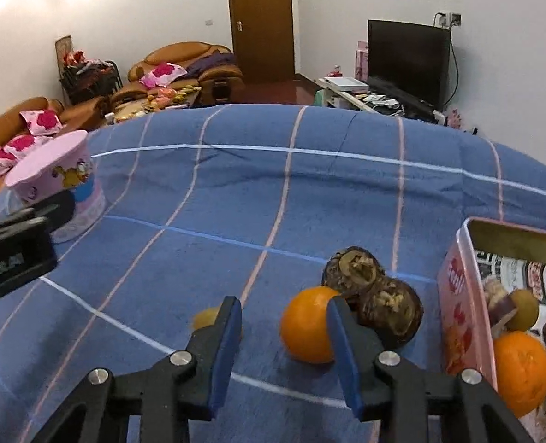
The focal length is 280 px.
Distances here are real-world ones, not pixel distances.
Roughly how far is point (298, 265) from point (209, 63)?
3.46m

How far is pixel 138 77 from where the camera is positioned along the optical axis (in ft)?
9.92

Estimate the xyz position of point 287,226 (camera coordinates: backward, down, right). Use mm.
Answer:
(-213, 4, 11)

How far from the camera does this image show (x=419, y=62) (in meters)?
1.20

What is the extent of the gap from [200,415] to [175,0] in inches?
174.29

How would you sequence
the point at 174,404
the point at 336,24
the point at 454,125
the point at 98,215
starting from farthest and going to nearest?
the point at 336,24 > the point at 454,125 > the point at 98,215 > the point at 174,404

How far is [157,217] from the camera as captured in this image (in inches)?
9.36

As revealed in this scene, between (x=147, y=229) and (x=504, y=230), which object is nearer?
(x=504, y=230)

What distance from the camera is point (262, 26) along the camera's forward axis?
3379mm

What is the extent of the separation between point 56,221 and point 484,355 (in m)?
0.20

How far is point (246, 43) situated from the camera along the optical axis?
11.501 ft

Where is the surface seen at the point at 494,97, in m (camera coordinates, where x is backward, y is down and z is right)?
(-0.912, -0.589, 1.010)

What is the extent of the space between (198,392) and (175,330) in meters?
0.10

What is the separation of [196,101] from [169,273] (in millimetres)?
2058

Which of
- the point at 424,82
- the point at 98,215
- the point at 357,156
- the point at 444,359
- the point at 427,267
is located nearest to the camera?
the point at 444,359

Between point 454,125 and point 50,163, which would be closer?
point 50,163

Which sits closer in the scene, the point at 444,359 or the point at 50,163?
the point at 444,359

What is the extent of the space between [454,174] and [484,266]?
0.07 meters

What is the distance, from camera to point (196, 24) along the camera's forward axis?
3.17 meters

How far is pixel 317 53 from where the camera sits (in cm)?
302.5

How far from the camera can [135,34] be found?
3.01m

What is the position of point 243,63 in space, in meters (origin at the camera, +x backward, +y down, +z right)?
(-3.672, -2.322, -0.440)

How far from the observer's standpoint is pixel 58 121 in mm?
2184
